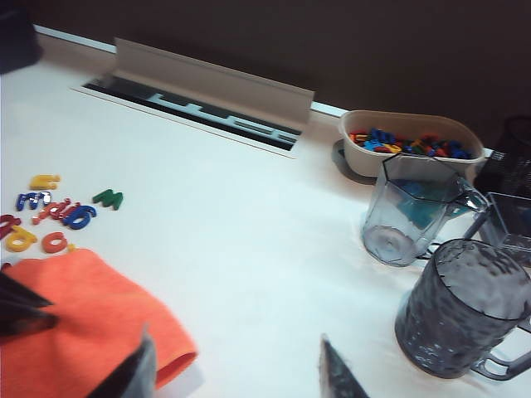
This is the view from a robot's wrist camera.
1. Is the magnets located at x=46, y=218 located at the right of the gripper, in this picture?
nope
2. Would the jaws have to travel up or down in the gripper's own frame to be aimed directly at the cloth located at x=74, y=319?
down
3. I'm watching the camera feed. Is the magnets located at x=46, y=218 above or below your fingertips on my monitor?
above
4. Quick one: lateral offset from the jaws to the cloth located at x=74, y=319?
left by 12.2 centimetres
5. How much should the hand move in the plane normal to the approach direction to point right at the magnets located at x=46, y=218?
left by 23.9 centimetres, down by 15.2 centimetres
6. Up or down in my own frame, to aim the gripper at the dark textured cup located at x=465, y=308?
down
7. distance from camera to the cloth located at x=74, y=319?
24.9 centimetres
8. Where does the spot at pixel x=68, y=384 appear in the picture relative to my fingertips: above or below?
below
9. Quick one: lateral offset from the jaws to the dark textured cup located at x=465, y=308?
right by 14.4 centimetres
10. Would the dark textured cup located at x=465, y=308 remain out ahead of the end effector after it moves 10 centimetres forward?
yep
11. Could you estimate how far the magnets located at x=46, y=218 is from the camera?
41.0 centimetres
